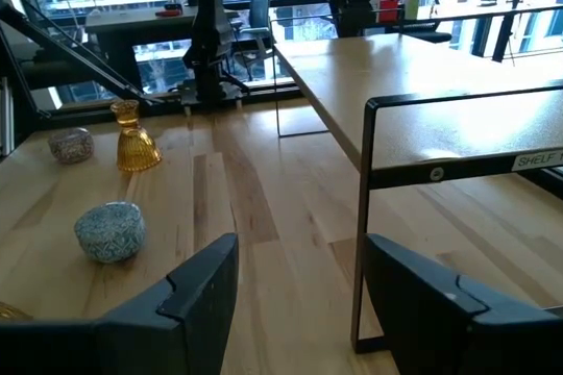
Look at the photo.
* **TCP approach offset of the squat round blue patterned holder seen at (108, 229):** 7.4 inches
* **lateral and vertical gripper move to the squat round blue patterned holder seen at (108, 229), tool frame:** Left 6.6 inches, then down 3.7 inches
